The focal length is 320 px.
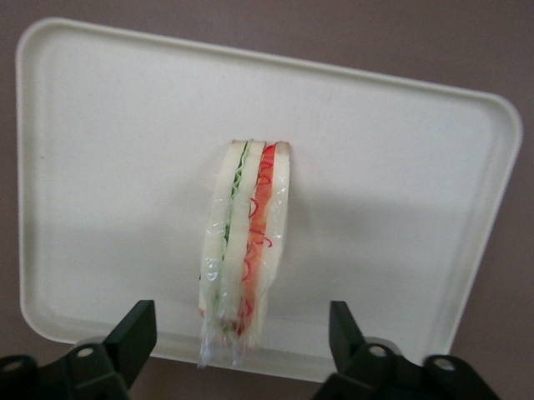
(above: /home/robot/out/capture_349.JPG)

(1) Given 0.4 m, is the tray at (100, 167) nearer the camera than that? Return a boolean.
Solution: True
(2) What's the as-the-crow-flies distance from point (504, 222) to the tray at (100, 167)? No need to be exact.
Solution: Around 0.33 m.
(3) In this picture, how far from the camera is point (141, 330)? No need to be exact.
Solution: Around 0.13 m.
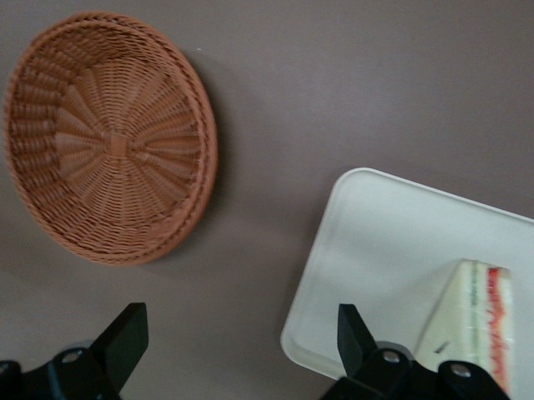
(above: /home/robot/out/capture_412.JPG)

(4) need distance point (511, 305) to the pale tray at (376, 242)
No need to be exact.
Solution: Around 0.15 m.
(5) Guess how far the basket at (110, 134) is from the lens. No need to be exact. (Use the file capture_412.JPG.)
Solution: Around 0.42 m.
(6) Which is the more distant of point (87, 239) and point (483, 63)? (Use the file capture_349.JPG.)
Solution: Point (87, 239).
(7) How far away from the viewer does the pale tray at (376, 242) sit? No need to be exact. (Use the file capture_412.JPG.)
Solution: Around 0.38 m.
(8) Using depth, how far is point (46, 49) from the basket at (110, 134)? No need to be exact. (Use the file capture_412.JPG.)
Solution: Around 0.11 m.
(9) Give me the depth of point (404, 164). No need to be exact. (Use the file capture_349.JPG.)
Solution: Around 0.25 m.
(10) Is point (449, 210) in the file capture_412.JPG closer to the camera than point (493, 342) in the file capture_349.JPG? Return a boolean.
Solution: False
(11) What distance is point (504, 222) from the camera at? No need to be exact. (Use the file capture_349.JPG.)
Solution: Around 0.26 m.
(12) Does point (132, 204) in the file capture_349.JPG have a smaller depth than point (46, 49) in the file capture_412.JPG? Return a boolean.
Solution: True
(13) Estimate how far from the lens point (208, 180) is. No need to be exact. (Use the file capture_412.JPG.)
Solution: Around 0.35 m.
